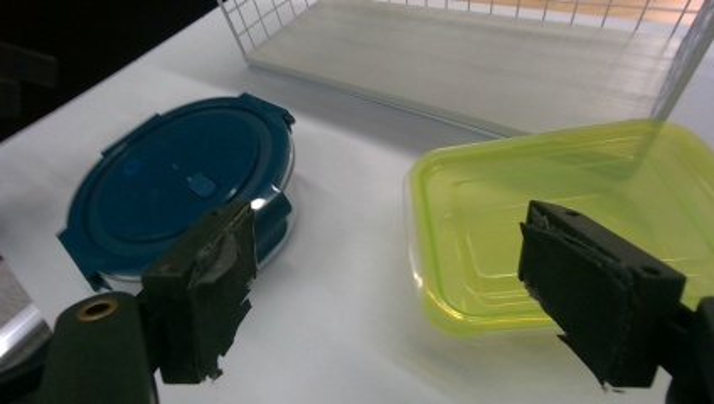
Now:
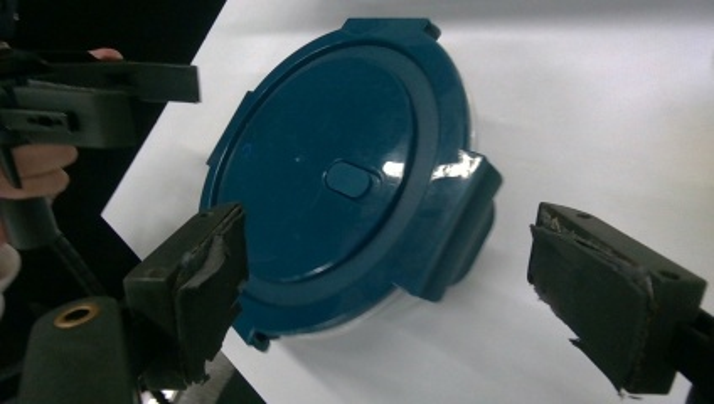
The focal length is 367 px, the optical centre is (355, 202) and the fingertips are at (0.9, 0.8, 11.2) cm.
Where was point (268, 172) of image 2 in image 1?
[150, 169]
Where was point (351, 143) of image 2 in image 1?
[212, 165]
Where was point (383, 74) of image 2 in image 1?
[249, 132]
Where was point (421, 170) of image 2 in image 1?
[247, 192]
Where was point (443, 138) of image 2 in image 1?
[266, 177]
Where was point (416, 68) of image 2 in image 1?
[270, 135]
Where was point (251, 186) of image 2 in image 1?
[133, 175]
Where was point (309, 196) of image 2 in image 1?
[173, 191]
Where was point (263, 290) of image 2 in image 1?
[113, 244]
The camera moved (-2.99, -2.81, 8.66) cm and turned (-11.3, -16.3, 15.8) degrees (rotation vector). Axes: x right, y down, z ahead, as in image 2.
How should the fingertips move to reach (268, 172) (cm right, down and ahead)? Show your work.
Match in image 1: (150, 169)
Lens distortion: small
Corrected for the turn = (150, 169) rotated by (11.3, 16.3, -15.8) degrees = (257, 142)
Parallax in y = 142 - 172 = -30 px
Pixels from centre = 142 - 202 = -60 px
Depth = (focal length * move down - pixels from centre * move ahead) / parallax = (367 * (-2.81) - (-60) * 8.66) / (-30) = (-1031.27 - (-519.6)) / (-30) = -511.67 / (-30) = 17.1 cm
Right of the camera = (x - centre x) * depth / focal length = (268 - 355) * 17.1 / 367 = -4.1 cm
Down from the camera = (y - centre y) * depth / focal length = (172 - 202) * 17.1 / 367 = -1.4 cm
From the fingertips = (right, down, depth) - fingertips = (-4.1, -1.4, 17.1) - (0.9, 0.8, 11.2) = (-5.0, -2.2, 5.9) cm
Is that point where the fingertips would close? no
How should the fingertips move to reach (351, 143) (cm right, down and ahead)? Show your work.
Match in image 1: (212, 165)
Lens distortion: small
Corrected for the turn = (212, 165) rotated by (11.3, 16.3, -15.8) degrees = (306, 121)
Parallax in x = 306 - 351 = -45 px
Pixels from centre = 306 - 355 = -49 px
Depth = (focal length * move right - pixels from centre * move ahead) / parallax = (367 * (-2.99) - (-49) * 8.66) / (-45) = (-1097.33 - (-424.34)) / (-45) = -672.99 / (-45) = 15.0 cm
Right of the camera = (x - centre x) * depth / focal length = (351 - 355) * 15.0 / 367 = -0.2 cm
Down from the camera = (y - centre y) * depth / focal length = (143 - 202) * 15.0 / 367 = -2.4 cm
From the fingertips = (right, down, depth) - fingertips = (-0.2, -2.4, 15.0) - (0.9, 0.8, 11.2) = (-1.1, -3.2, 3.8) cm
Is that point where the fingertips would close? no
